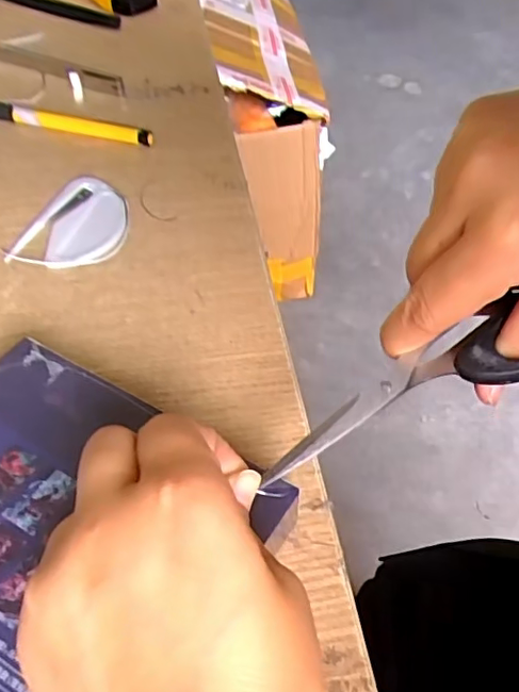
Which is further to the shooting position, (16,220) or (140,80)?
(140,80)

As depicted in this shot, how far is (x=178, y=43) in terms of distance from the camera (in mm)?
487

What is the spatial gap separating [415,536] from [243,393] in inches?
34.76

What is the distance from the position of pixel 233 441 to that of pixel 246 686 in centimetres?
13.1

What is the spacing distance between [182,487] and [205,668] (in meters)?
0.043

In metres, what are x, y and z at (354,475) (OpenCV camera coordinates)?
(0.171, 0.233, 1.096)

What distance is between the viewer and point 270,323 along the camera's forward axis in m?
0.298

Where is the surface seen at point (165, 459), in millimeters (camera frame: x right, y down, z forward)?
(-25, 31, 167)

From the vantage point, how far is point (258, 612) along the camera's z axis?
138mm

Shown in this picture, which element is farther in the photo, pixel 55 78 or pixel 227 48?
pixel 227 48

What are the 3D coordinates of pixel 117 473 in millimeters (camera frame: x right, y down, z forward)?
(-39, 35, 169)

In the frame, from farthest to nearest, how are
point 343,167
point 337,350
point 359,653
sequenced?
point 343,167
point 337,350
point 359,653

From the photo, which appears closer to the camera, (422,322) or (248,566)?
(248,566)

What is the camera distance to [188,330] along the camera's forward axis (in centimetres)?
29.5

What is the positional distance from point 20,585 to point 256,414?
11.1cm

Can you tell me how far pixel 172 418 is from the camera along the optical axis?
7.33 inches

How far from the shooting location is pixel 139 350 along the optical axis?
0.287 meters

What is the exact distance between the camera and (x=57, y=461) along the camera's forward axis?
221 mm

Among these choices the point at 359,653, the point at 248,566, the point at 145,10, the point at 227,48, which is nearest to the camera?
the point at 248,566

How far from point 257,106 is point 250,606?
1.017m

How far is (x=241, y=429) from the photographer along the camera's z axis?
0.257 metres

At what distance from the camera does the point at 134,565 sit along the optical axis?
14.5 centimetres

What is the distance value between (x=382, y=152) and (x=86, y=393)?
1690 mm
